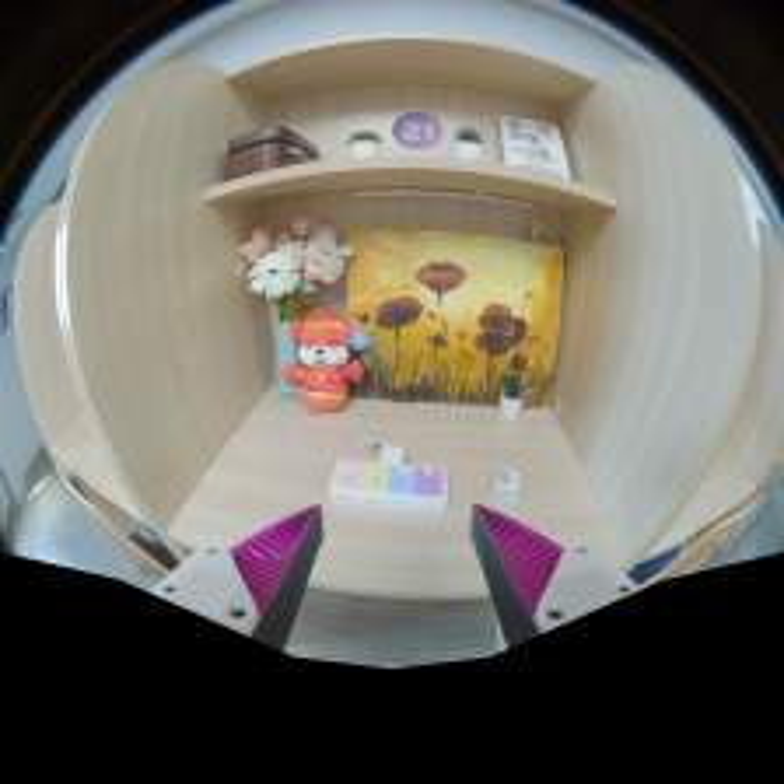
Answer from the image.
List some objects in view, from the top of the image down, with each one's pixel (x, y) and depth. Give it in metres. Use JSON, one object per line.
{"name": "small potted plant", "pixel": [365, 141], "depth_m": 0.409}
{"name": "small potted plant", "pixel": [467, 141], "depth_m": 0.382}
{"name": "brown leather box", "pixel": [260, 148], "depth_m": 0.366}
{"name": "flower bouquet", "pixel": [302, 257], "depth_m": 0.565}
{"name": "poppy flower painting", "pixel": [453, 313], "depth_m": 0.660}
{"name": "light blue vase", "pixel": [285, 344], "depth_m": 0.670}
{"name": "red plush toy", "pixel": [327, 365], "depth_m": 0.655}
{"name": "small potted plant", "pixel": [512, 390], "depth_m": 0.668}
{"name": "small white box", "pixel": [390, 453], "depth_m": 0.528}
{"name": "white pill organizer box", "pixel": [365, 484], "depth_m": 0.457}
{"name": "small white box", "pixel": [505, 484], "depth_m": 0.463}

